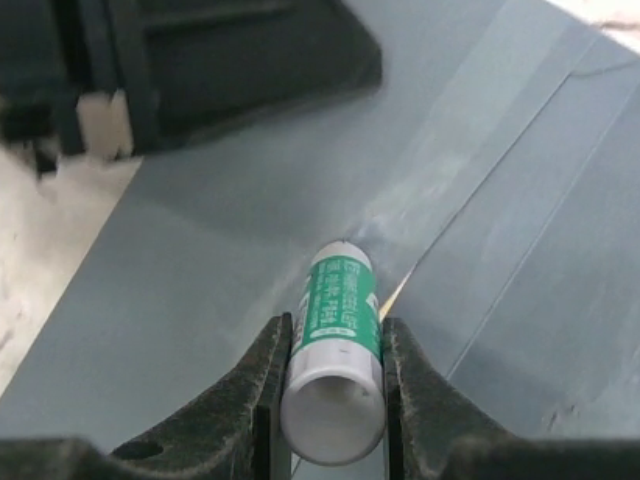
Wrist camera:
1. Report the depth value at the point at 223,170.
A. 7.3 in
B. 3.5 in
A.
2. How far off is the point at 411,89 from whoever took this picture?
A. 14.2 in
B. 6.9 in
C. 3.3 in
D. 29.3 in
B.
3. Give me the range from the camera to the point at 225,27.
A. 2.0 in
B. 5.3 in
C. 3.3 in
B.
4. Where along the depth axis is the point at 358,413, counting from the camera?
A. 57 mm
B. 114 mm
B.
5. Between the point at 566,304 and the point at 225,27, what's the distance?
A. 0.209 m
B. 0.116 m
B.
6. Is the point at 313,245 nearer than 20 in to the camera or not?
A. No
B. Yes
B.
